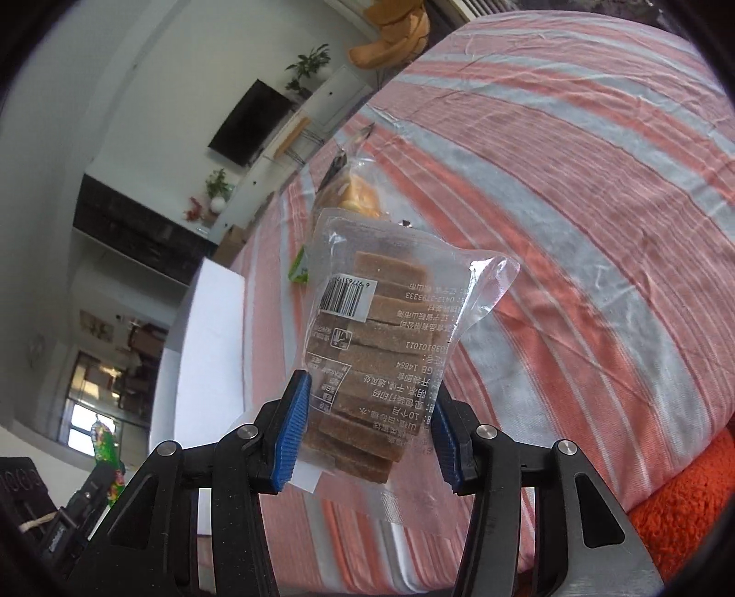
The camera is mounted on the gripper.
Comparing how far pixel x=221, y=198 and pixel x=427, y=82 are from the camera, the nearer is pixel x=427, y=82.
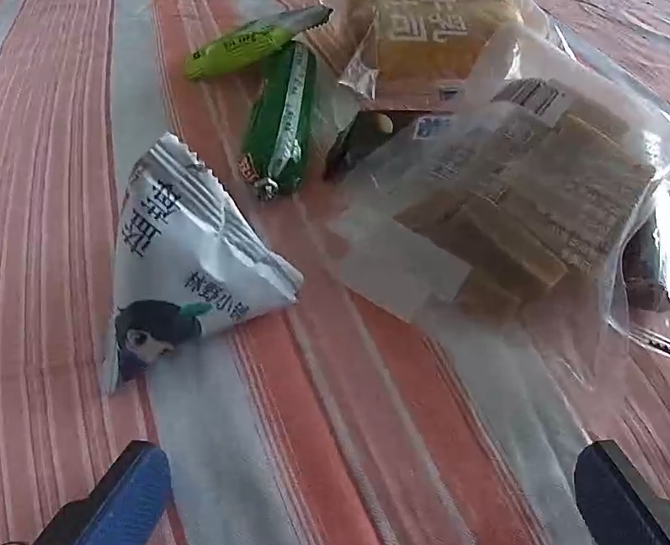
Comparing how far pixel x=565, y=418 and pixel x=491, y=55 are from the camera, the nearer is pixel x=565, y=418.
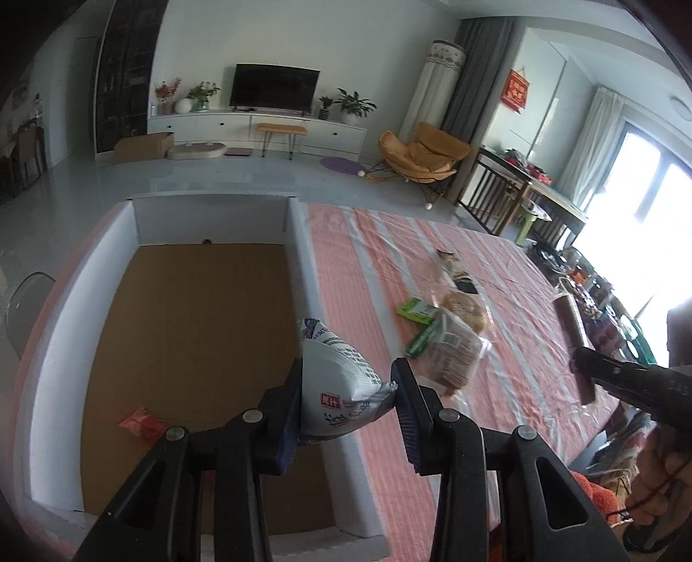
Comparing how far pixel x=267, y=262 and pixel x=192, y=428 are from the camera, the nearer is pixel x=192, y=428.
